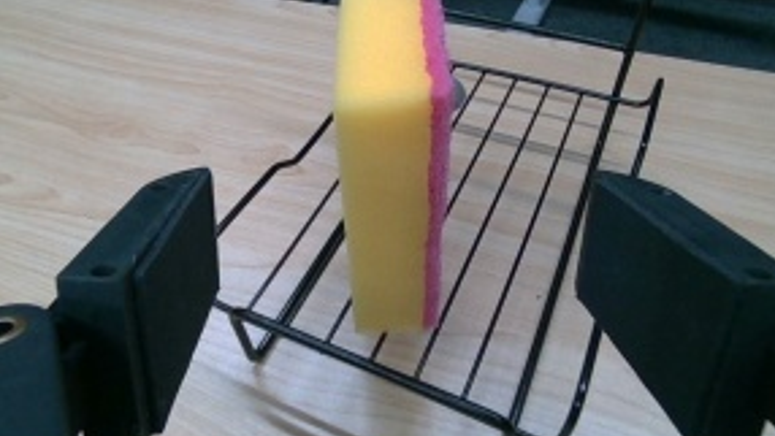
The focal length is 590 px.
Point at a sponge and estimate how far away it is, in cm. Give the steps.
Pixel: (394, 77)
Edge pixels: (337, 147), (448, 147)
Apparent size = 448 - 337 = 111 px
True size ≈ 2.9 cm
Distance = focal length · true size / apparent size = 590 · 2.9 / 111 = 15.4 cm
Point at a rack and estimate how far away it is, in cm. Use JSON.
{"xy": [532, 123], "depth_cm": 33.8}
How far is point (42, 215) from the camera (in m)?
0.33
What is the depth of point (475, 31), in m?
0.42
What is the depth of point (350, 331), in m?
0.26
